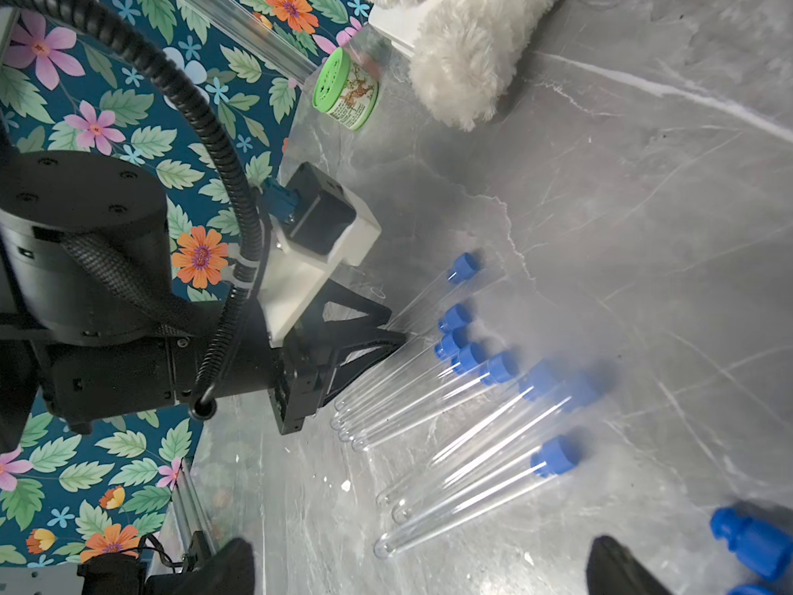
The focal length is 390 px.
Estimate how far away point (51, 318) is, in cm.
15.2
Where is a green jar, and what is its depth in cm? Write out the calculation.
Position in the image: (346, 87)
Edges: (321, 73), (374, 106)
Size in the image = √((374 - 321)² + (106 - 73)²) = 62 px
Real size ≈ 6.9 cm
Distance from the camera = focal length · real size / size in the image = 390 · 6.9 / 62 = 43.4 cm
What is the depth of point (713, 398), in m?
0.155
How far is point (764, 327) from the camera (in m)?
0.148
